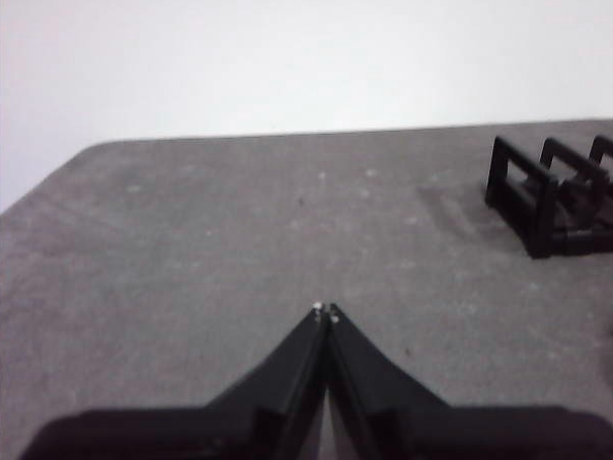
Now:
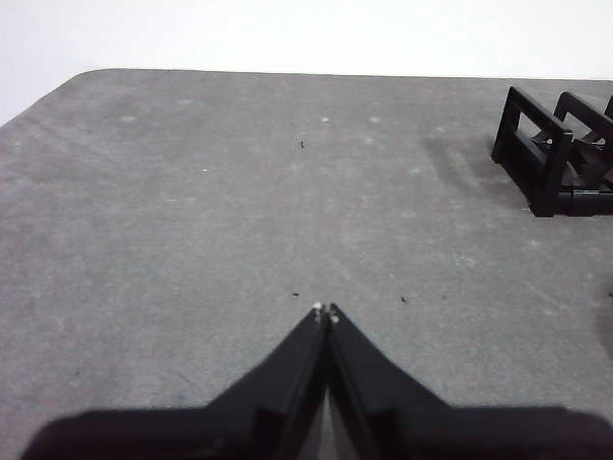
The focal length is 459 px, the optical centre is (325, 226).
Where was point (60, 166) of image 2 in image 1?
[70, 239]
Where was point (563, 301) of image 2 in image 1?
[566, 343]
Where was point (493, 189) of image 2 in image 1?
[489, 235]
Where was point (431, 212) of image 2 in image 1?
[429, 261]
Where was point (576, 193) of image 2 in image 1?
[569, 233]
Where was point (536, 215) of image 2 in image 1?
[533, 257]
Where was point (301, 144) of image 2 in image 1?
[300, 201]
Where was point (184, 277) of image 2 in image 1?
[192, 342]
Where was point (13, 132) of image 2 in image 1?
[25, 208]
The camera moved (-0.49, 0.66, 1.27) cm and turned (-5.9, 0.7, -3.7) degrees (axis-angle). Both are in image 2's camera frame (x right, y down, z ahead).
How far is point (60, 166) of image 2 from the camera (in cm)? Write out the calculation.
Same point in image 1: (70, 239)
Lens distortion: small
With the camera's turn undone = (70, 239) rotated by (5.9, -0.7, 3.7) degrees = (63, 175)
Parallax in y = 175 - 166 = 9 px, too small to triangulate
Depth ~ 45.0 cm
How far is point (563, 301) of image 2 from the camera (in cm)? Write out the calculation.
Same point in image 1: (566, 343)
Lens distortion: small
With the camera's turn undone = (566, 343) rotated by (5.9, -0.7, 3.7) degrees = (547, 308)
Parallax in x = 547 - 563 = -16 px
Pixels from centre = 547 - 325 = 222 px
Depth = (focal length * move right - pixels from centre * move ahead) / parallax = (459 * (-0.49) - 222 * 1.27) / (-16) = (-224.91 - 281.94) / (-16) = -506.85 / (-16) = 31.7 cm
